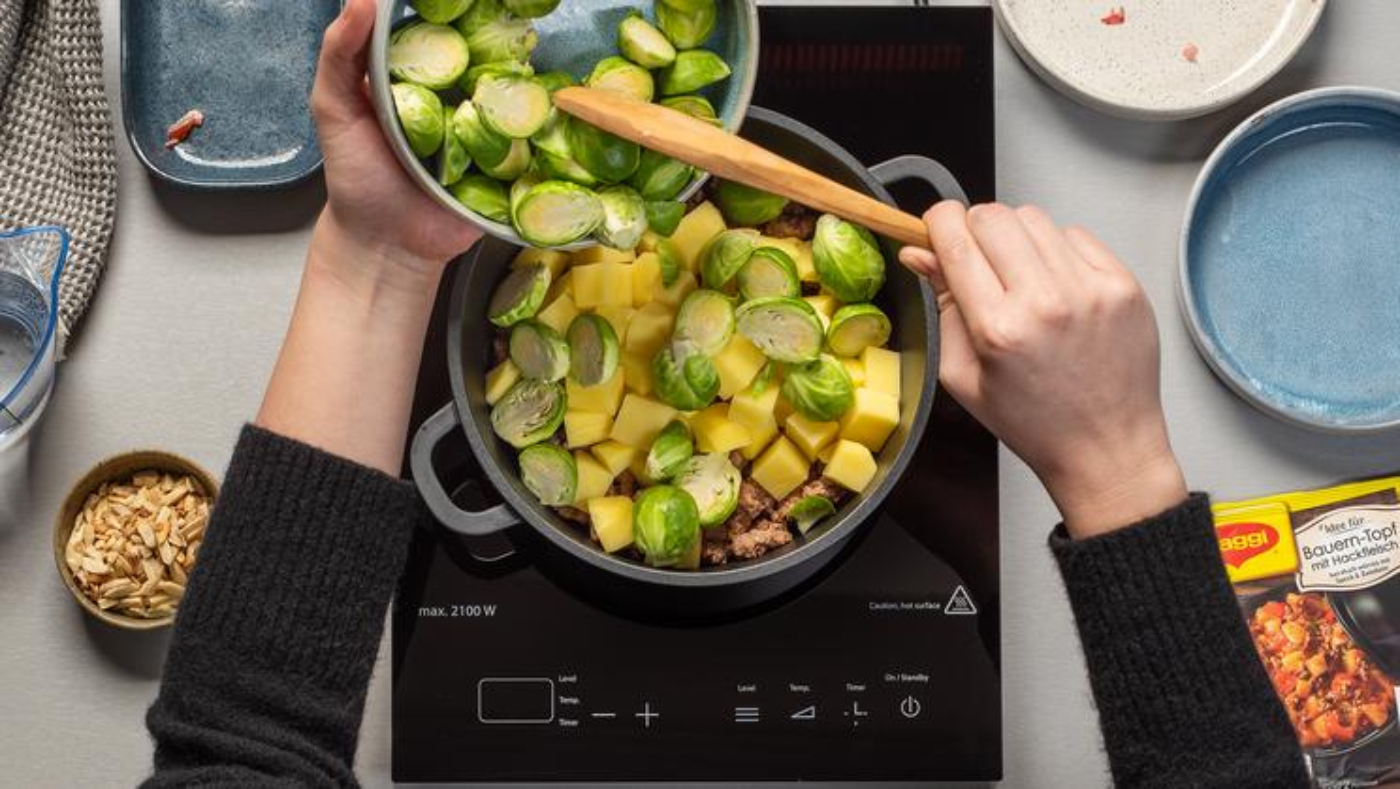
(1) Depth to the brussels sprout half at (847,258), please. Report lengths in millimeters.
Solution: Around 1002 millimeters.
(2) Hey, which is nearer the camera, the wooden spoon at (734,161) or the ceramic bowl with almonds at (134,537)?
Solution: The wooden spoon.
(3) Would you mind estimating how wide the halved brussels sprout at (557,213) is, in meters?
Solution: Around 0.027 meters.
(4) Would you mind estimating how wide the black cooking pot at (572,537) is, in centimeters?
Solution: Around 20.6 centimeters.
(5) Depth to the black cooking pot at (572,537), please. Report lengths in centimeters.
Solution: Around 100.0 centimeters.
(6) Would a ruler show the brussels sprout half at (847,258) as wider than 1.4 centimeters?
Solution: Yes.
